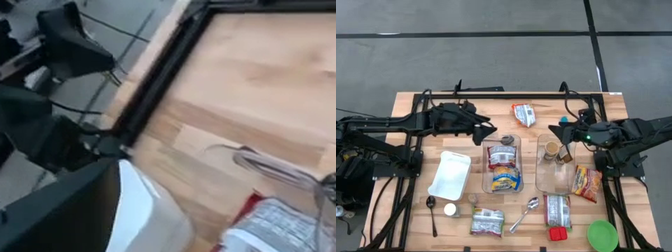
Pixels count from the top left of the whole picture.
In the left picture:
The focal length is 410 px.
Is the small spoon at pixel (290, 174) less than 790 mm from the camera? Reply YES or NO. YES
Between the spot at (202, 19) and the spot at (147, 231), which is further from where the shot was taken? the spot at (202, 19)
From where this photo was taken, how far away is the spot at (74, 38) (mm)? 344 mm
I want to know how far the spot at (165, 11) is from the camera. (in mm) 3185 mm
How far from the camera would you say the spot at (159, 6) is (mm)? 3340 mm
